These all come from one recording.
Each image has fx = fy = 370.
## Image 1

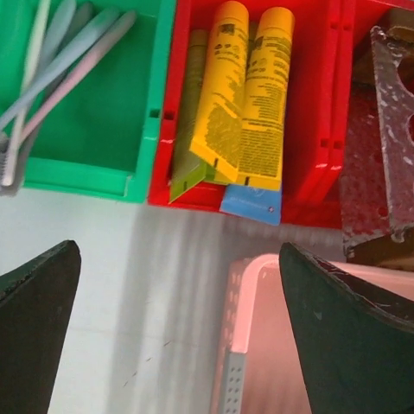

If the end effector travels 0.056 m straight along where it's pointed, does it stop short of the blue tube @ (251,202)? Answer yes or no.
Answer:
yes
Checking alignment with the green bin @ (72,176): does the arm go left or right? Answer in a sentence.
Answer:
The green bin @ (72,176) is positioned to the gripper's left.
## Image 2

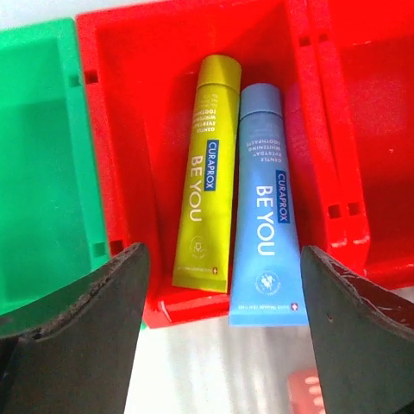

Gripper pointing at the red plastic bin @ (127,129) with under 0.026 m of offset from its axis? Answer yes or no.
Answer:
no
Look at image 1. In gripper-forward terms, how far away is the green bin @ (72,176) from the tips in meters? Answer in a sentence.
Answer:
Moving straight along its axis, the tool tip reaches the level of the green bin @ (72,176) after 0.11 m.
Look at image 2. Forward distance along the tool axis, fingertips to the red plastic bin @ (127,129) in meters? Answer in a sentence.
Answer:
The approach-axis offset between the TCP and the red plastic bin @ (127,129) is 0.10 m.
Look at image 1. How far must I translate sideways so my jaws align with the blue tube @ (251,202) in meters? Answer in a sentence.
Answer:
Centering the tool tip on the blue tube @ (251,202) calls for a sideways translation of 0.05 m to the right.
